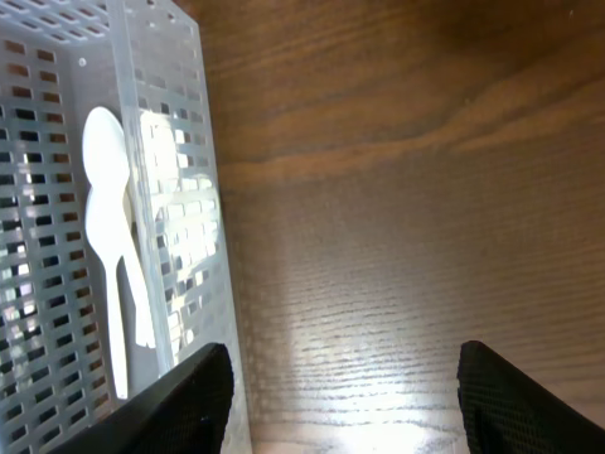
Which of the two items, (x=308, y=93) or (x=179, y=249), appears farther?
(x=308, y=93)

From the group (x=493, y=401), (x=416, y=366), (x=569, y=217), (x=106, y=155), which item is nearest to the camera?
(x=493, y=401)

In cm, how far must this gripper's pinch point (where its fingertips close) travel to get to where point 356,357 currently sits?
18.6

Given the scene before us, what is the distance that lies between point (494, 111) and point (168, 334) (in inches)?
8.47

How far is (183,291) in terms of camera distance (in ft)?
0.770

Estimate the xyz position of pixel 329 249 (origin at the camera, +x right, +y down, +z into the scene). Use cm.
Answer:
(1.8, 1.4, 26.6)

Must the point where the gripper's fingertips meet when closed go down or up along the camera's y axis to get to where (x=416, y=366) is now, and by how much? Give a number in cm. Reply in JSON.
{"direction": "down", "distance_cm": 5.6}

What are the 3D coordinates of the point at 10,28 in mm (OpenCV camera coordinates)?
(-179, -122, 266)

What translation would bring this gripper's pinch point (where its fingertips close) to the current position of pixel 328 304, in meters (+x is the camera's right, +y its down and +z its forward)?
(0.010, 0.017, 0.177)

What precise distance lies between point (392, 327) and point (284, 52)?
0.617 feet

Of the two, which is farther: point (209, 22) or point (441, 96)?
point (209, 22)

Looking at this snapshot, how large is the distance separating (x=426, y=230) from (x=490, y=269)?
45 mm

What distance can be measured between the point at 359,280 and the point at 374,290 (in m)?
0.012

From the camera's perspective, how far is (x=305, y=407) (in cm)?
28.7

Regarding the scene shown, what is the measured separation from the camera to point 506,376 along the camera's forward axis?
7.1 cm

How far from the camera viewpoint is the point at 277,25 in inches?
10.12

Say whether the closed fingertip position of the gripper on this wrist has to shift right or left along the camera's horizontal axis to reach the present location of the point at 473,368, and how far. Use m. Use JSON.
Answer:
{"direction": "right", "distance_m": 0.028}

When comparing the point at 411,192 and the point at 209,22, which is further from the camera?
the point at 209,22

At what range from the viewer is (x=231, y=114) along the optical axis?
0.273 meters

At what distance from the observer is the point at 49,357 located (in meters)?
0.293

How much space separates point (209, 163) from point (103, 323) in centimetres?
15.3

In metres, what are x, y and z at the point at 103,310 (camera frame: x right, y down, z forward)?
(-0.148, 0.063, 0.319)

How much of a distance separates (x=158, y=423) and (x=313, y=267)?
0.208 m

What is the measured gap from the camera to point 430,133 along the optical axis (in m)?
0.239

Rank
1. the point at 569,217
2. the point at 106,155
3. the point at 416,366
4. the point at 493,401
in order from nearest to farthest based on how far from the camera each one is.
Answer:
the point at 493,401
the point at 569,217
the point at 416,366
the point at 106,155

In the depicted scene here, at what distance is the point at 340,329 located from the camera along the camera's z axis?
27.1 cm

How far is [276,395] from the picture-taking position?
11.49 inches
